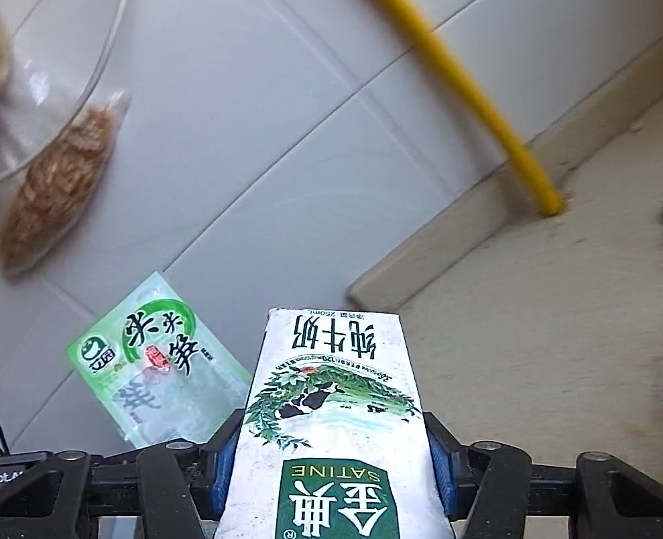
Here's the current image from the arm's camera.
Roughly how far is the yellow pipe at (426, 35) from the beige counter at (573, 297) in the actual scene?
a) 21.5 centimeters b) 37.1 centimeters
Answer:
a)
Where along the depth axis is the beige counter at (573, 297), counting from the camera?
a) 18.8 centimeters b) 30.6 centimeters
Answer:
b)
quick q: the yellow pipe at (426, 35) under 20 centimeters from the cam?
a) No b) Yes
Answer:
a)
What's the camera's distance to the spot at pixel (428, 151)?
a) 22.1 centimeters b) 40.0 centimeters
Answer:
b)
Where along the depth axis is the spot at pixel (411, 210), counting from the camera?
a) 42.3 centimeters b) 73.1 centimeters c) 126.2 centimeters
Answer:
a)
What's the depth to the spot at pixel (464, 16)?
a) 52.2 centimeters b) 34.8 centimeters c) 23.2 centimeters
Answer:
b)
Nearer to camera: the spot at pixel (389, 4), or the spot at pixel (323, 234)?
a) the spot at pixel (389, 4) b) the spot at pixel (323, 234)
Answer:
a)
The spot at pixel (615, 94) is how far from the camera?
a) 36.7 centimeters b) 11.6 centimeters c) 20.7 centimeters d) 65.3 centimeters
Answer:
a)
